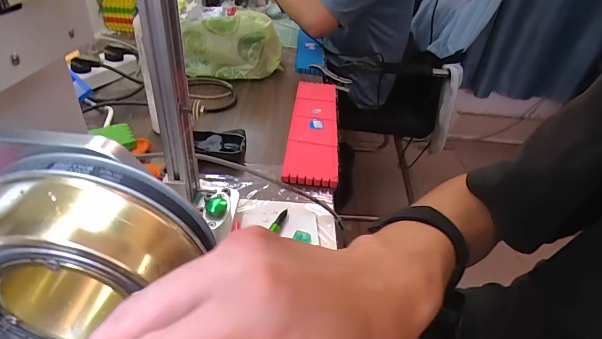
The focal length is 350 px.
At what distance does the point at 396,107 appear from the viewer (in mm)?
1097

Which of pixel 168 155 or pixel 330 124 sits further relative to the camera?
pixel 330 124

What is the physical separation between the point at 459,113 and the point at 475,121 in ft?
0.376

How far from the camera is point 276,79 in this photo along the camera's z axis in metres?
0.814

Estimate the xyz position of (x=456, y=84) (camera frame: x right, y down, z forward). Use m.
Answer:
(0.450, -0.247, 1.008)

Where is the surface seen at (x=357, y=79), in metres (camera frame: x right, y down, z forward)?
(0.166, -0.265, 1.026)

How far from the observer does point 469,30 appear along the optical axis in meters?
0.937

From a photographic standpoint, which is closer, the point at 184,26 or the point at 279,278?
the point at 279,278

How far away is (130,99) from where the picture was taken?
0.622 m

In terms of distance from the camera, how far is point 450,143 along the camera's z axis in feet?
5.704

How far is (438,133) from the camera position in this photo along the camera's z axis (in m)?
1.165

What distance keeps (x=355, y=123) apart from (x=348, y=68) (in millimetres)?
179

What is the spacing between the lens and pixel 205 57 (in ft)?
2.404

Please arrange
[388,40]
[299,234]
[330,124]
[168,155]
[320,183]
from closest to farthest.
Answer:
[168,155], [299,234], [320,183], [330,124], [388,40]

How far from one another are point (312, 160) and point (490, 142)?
1.591 metres

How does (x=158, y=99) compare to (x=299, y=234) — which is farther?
(x=299, y=234)

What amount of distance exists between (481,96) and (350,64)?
2.906ft

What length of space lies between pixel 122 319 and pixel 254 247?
55 millimetres

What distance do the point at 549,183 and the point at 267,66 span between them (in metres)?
0.641

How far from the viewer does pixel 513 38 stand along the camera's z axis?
54.64 inches

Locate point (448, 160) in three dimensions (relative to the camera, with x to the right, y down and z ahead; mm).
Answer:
(758, -44, 1784)

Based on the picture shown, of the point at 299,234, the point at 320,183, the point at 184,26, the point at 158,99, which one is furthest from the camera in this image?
the point at 184,26

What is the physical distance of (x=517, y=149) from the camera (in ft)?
5.842
